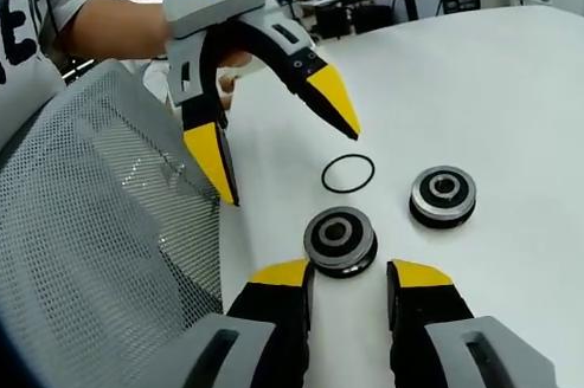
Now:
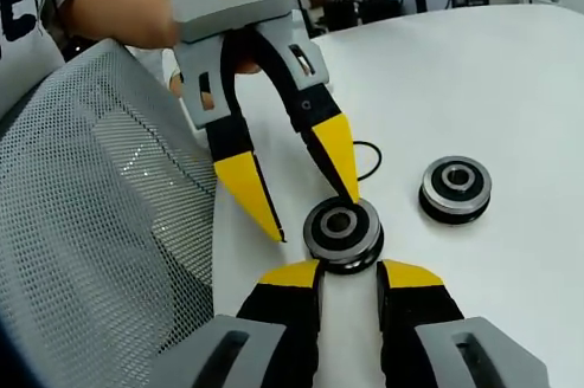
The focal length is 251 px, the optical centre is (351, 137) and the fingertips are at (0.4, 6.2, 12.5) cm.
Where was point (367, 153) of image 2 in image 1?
[361, 165]
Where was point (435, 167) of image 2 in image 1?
[423, 177]
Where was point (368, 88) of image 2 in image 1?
[361, 100]
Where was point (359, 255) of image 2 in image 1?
[355, 260]
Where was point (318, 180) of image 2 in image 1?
[314, 193]
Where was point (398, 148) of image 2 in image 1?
[389, 159]
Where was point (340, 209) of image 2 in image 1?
[336, 220]
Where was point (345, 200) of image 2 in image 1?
[340, 211]
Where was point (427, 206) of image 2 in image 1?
[416, 213]
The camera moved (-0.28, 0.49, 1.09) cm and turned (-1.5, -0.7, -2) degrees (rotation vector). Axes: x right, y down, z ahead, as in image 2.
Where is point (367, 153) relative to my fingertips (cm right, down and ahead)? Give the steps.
In image 1: (361, 165)
Lens distortion: small
With the camera's turn undone = (361, 165) rotated by (1.5, 0.7, 2) degrees = (363, 159)
Shift in y = 159 - 153 = 6 px, too small to triangulate
Depth by eye ~ 19.5 cm
Right of the camera = (x - centre x) * depth / focal length = (367 - 351) * 19.5 / 251 = 1.2 cm
Down from the camera = (y - centre y) * depth / focal length = (153 - 137) * 19.5 / 251 = 1.2 cm
From the fingertips = (right, down, depth) - fingertips = (1.2, 1.2, 19.5) - (0.4, 6.2, 12.5) = (0.8, -5.0, 7.0) cm
If I closed now, would that point be between the fingertips? no
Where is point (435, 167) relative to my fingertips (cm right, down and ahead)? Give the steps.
In image 1: (423, 177)
Lens distortion: small
With the camera's turn undone = (423, 177) rotated by (1.5, 0.7, 2) degrees = (425, 173)
Shift in x = 425 - 435 = -10 px
Pixels from centre = 425 - 351 = 74 px
Depth = (focal length * move right - pixels from centre * move ahead) / shift = (251 * (-0.28) - 74 * 1.09) / (-10) = (-70.28 - 80.66) / (-10) = -150.94 / (-10) = 15.1 cm
Right of the camera ~ 5.3 cm
Down from the camera ~ 1.9 cm
From the fingertips = (right, down, depth) - fingertips = (5.3, 1.9, 15.1) - (0.4, 6.2, 12.5) = (4.9, -4.3, 2.6) cm
If I closed now, would that point be between the fingertips? no
